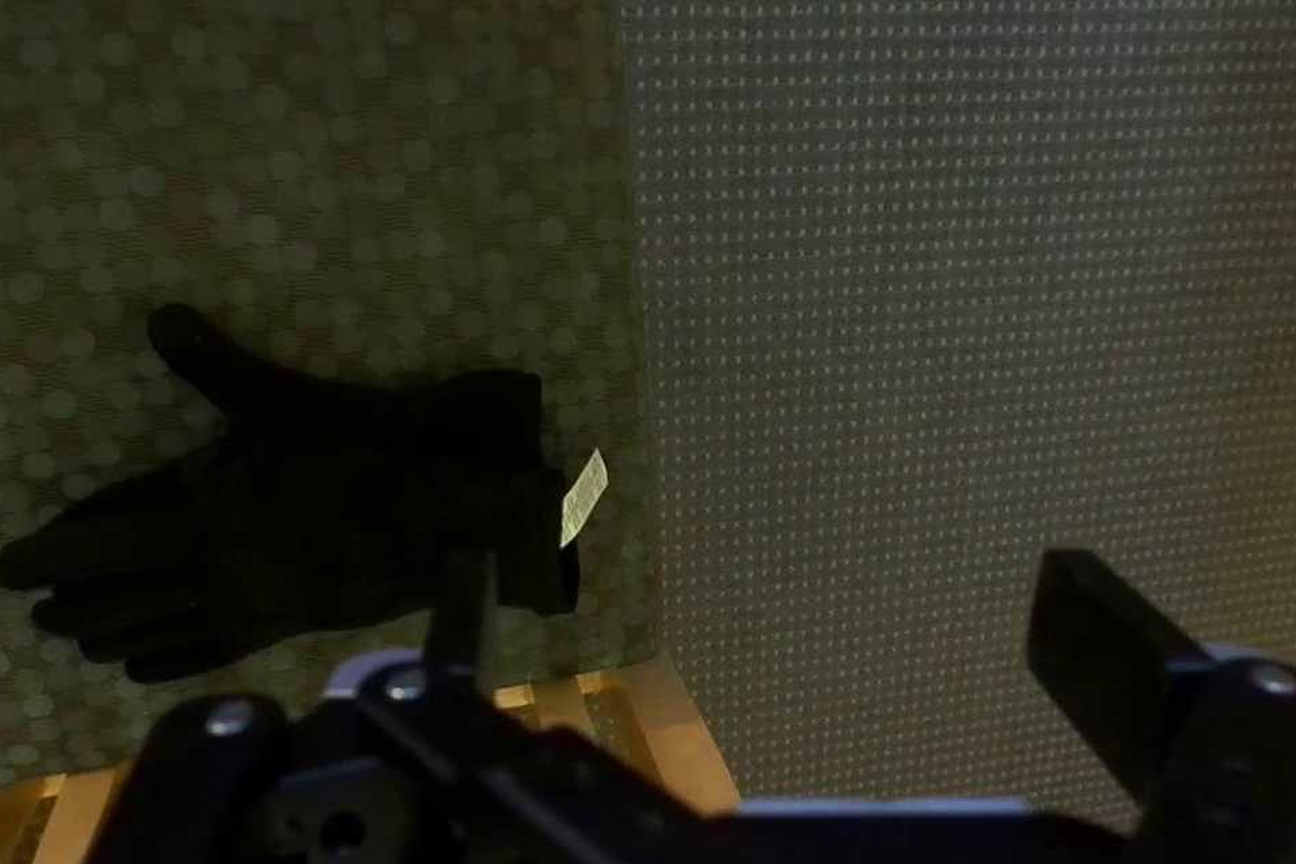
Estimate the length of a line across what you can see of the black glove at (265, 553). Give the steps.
Physical size ≈ 22.8 cm
Edge pixels: (54, 590), (561, 502)
Size in the image = sqrt((561 - 54)^2 + (590 - 502)^2) = 515 px
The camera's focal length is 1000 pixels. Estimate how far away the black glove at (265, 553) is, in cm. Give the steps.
Distance from the camera = focal length * physical size / size in the image = 1000 * 22.8 / 515 = 44.3 cm
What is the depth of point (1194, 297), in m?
1.366
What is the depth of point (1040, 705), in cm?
154.0
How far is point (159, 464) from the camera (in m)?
0.481
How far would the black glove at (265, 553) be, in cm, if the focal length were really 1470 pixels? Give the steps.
Distance from the camera = focal length * physical size / size in the image = 1470 * 22.8 / 515 = 65.1 cm
